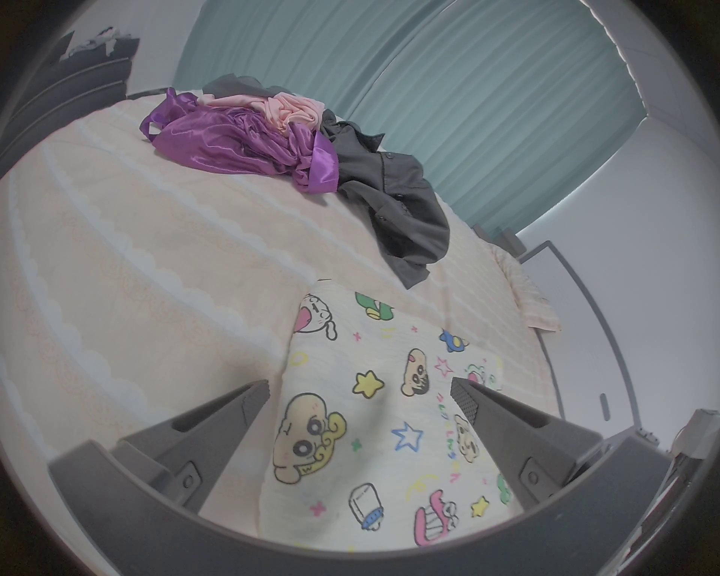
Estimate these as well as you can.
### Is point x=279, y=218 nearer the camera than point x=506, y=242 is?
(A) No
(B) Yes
(B)

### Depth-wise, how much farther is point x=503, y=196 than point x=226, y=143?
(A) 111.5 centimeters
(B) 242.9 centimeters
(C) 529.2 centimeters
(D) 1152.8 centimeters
(A)

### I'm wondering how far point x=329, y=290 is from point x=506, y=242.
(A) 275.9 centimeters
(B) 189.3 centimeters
(B)

